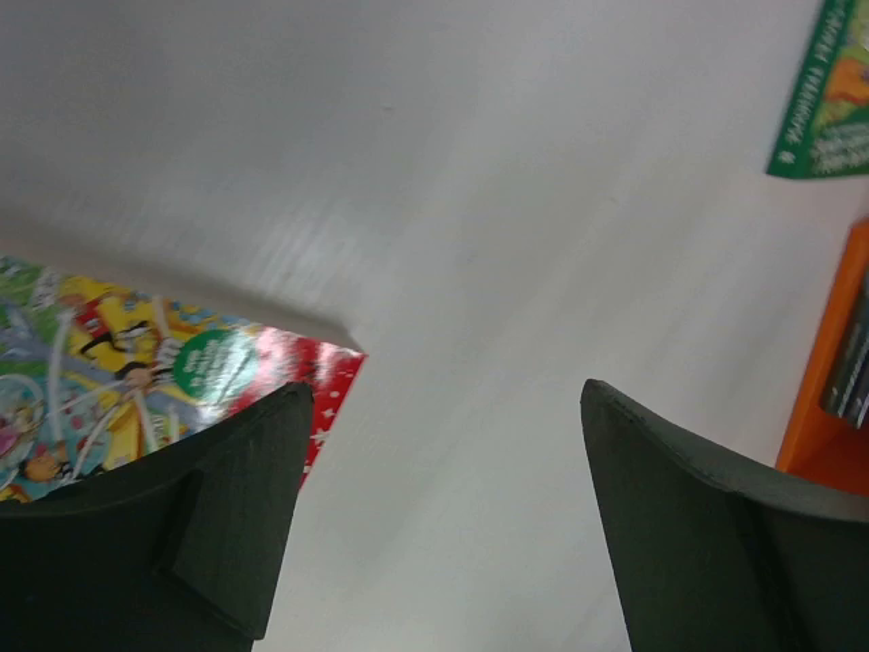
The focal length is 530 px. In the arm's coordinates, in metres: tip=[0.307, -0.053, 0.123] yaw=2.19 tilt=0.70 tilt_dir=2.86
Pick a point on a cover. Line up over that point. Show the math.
Cover: at (116, 372)
Going straight down, the gripper lands at: (311, 279)
Offset right in the image ~ -0.079 m
Offset up in the image ~ -0.013 m
Image right, in the arm's axes = (cos(yaw), sin(yaw)) = (cos(2.19), sin(2.19)) = (-0.580, 0.814)
Image up, in the arm's axes = (-sin(yaw), cos(yaw)) = (-0.814, -0.580)
Move = offset right * image right + offset up * image up = -0.079 * (-0.580, 0.814) + (-0.013) * (-0.814, -0.580) = (0.056, -0.057) m
Target = tip + move = (0.307, -0.053) + (0.056, -0.057) = (0.363, -0.110) m
Length of the move = sqrt(0.056**2 + (-0.057)**2) = 0.080 m
Lined up before the move (within 0.02 m)? 0.080 >= 0.02, so no
